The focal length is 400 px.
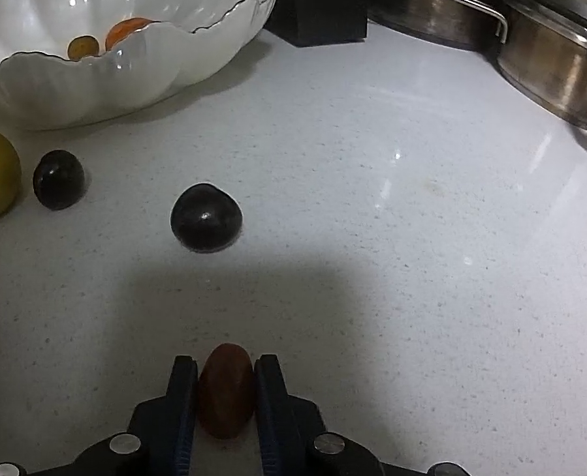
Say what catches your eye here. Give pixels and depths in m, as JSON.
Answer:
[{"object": "small red-brown oval fruit", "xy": [227, 390], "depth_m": 0.107}]

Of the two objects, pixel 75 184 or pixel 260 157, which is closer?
pixel 75 184

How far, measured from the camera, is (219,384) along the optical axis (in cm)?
10.8

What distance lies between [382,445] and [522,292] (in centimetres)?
10.2

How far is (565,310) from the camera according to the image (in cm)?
16.2

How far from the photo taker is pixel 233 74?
0.282m

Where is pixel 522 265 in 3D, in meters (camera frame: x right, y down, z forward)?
(0.115, 0.012, 0.179)

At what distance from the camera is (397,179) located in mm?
211

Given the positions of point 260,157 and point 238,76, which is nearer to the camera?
point 260,157

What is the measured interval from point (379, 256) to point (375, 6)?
36.2cm

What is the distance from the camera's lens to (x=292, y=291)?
6.09 inches

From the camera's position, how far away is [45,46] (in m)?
0.295

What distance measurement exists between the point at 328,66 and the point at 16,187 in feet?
0.808

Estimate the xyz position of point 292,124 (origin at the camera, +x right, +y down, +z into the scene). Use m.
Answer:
(0.001, -0.068, 0.237)

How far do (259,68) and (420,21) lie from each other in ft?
0.721

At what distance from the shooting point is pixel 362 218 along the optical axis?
0.611ft

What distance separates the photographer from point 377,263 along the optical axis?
169mm
